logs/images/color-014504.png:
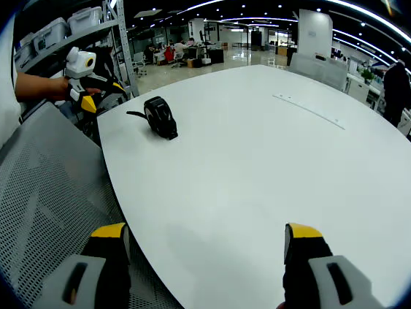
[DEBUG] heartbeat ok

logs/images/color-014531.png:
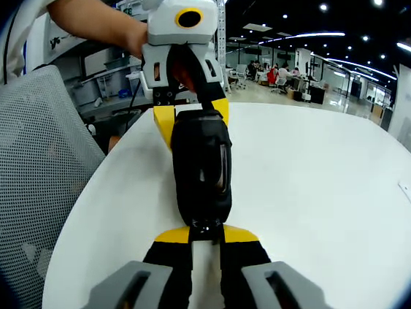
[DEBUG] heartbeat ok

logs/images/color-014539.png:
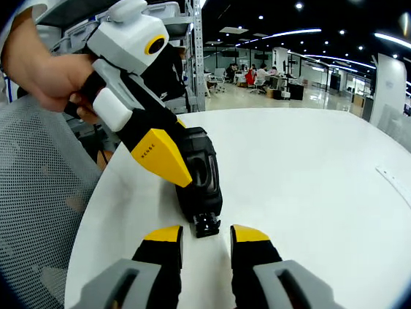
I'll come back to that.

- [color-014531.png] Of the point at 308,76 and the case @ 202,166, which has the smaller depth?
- Weighing the point at 308,76 against the case @ 202,166 for camera distance, the nearer is the case @ 202,166.
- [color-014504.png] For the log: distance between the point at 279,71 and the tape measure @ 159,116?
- The 3D distance between the point at 279,71 and the tape measure @ 159,116 comes to 36.9 inches.
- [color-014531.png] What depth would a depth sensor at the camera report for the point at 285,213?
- Seen from the camera, the point at 285,213 lies at a depth of 5.2 inches.
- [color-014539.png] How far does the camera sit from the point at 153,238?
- The point at 153,238 appears at a camera distance of 3.2 inches.
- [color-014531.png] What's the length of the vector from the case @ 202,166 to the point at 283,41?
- The case @ 202,166 and the point at 283,41 are 270.2 inches apart.
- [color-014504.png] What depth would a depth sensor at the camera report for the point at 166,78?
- The image puts the point at 166,78 at a depth of 134.7 inches.
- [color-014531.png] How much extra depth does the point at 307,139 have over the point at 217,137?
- Seen from the camera, the point at 307,139 lies further off than the point at 217,137 by about 6.1 inches.
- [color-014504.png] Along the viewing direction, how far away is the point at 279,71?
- From the look of it, the point at 279,71 is 33.6 inches from the camera.
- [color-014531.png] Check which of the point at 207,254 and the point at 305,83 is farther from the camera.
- Between the point at 207,254 and the point at 305,83, the object deeper in the scene is the point at 305,83.
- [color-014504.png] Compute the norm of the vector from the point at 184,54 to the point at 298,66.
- The point at 298,66 lies at a distance from the point at 184,54 of about 174.1 inches.
